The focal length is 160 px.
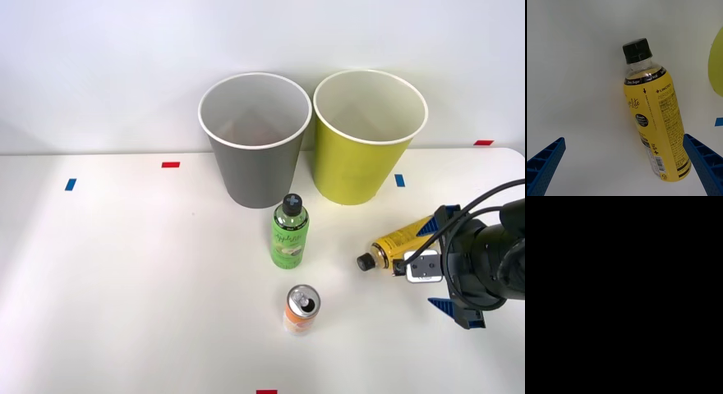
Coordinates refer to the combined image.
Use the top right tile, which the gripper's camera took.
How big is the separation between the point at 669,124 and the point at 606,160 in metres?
0.123

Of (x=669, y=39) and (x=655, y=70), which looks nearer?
(x=655, y=70)

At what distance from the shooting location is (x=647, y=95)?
18.0 centimetres

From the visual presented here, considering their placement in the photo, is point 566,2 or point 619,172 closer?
point 566,2

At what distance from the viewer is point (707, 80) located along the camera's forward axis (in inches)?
11.27

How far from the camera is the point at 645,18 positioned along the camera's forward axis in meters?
0.214

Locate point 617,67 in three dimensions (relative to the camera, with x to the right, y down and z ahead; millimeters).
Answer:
(-10, -43, 220)

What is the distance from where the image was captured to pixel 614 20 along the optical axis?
0.659 feet

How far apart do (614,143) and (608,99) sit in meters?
0.074

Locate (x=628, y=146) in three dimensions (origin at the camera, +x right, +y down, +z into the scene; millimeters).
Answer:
(6, 79, 265)

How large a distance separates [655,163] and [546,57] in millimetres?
201

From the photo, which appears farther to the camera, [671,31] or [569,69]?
[671,31]

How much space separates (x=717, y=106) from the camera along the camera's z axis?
314 millimetres

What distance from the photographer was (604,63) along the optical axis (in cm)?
21.2

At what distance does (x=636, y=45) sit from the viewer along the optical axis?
0.175 m

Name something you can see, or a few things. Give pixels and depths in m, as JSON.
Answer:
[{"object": "yellow can", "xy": [654, 115], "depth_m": 0.190}]

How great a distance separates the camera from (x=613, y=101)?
23.2 cm

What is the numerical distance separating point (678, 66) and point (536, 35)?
0.204 meters
